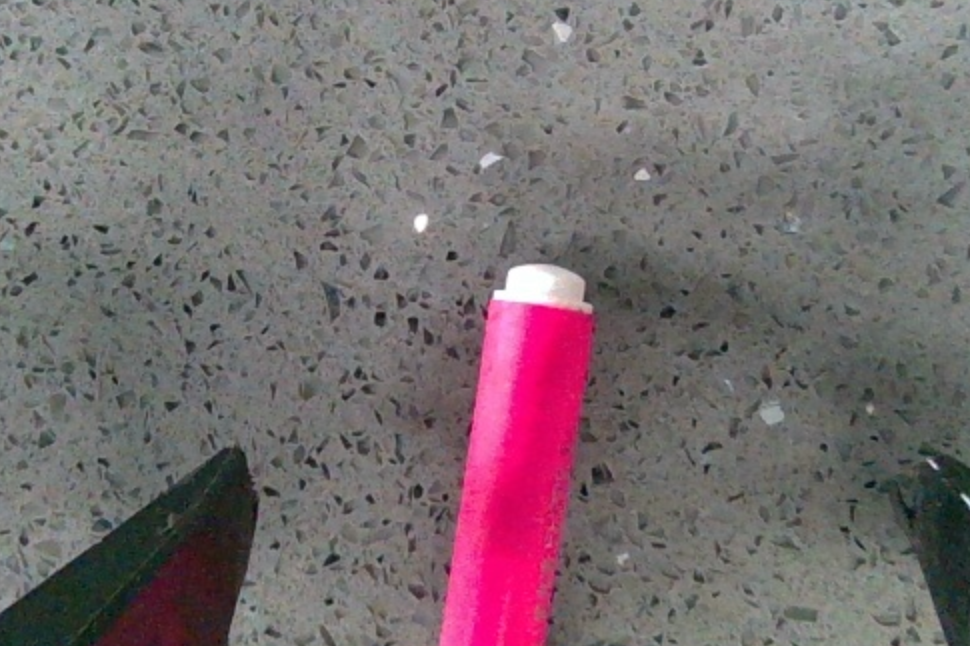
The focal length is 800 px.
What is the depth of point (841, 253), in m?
0.124
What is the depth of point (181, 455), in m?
0.126
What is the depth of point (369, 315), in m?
0.126
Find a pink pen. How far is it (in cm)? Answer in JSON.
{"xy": [537, 347], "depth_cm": 11.1}
